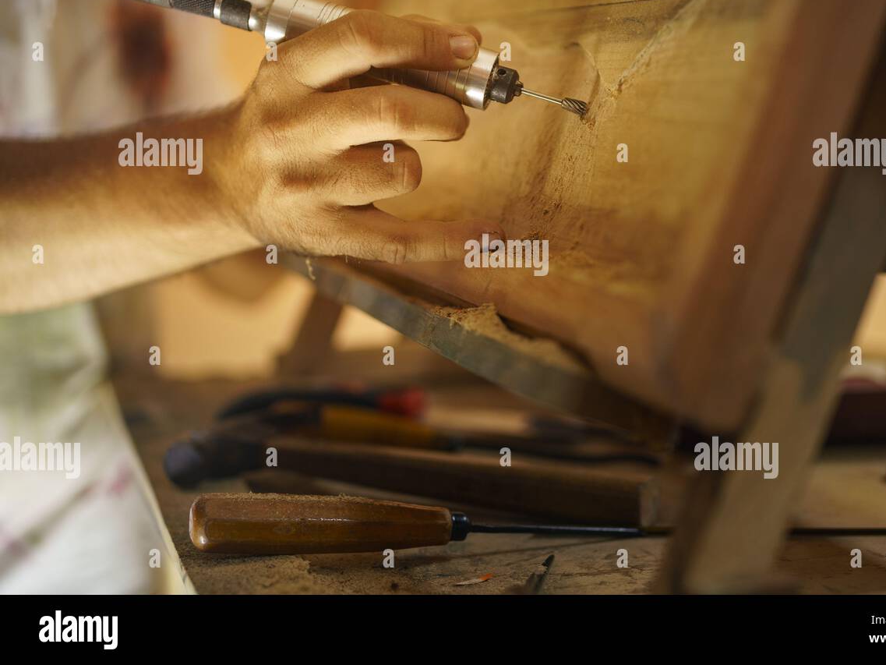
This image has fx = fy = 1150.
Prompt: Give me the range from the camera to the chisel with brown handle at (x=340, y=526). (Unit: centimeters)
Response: 52.9

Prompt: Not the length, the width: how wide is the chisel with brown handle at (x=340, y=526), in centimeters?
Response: 2.4

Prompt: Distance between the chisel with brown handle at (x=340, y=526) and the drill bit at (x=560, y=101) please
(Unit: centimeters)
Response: 22.4

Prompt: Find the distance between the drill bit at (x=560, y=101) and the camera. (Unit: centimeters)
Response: 54.9

